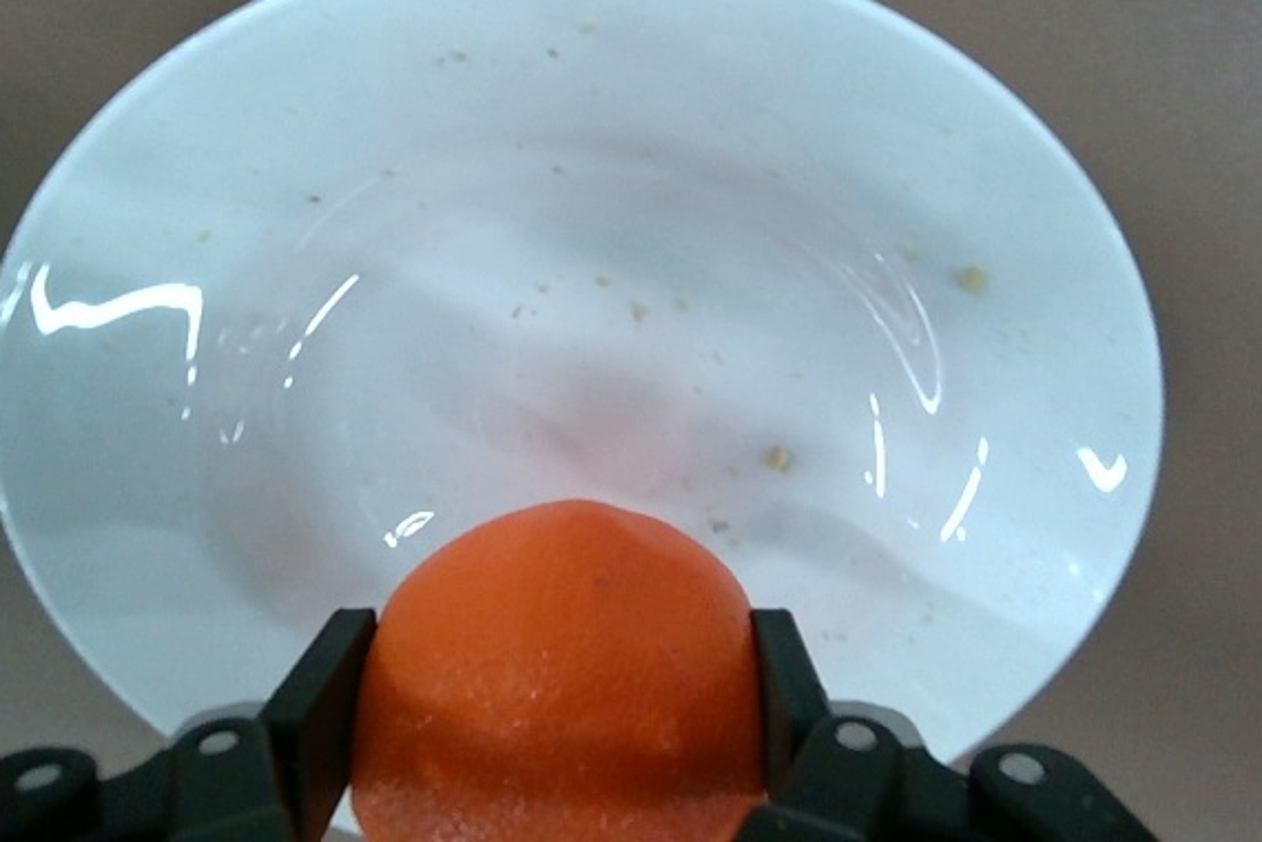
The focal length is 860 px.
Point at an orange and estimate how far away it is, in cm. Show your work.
Position in the image: (561, 670)
Edge pixels: (366, 671), (756, 671)
Size in the image = 756 − 366 = 390 px
Real size ≈ 6.1 cm
Distance = focal length × real size ÷ size in the image = 860 × 6.1 ÷ 390 = 13.5 cm
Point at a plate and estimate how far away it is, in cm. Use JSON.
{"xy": [483, 227], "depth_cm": 17.1}
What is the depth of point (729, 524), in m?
0.21
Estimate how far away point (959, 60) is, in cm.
12.1
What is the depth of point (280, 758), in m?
0.12
